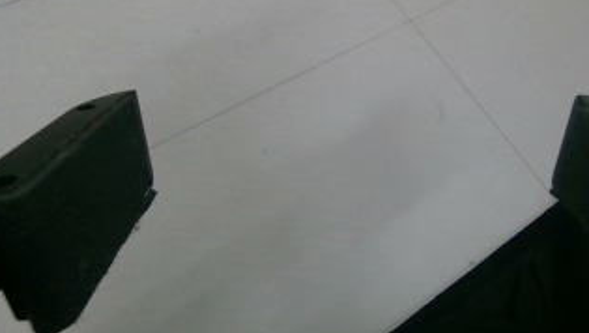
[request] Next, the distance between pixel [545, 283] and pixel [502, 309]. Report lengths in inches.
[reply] 0.9 in
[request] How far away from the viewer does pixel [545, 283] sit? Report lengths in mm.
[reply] 157 mm
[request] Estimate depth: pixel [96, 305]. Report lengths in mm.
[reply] 147 mm
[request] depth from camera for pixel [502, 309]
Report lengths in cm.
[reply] 15.3 cm
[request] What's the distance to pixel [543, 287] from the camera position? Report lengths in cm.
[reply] 15.6 cm
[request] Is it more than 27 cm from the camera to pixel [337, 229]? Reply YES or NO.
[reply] NO
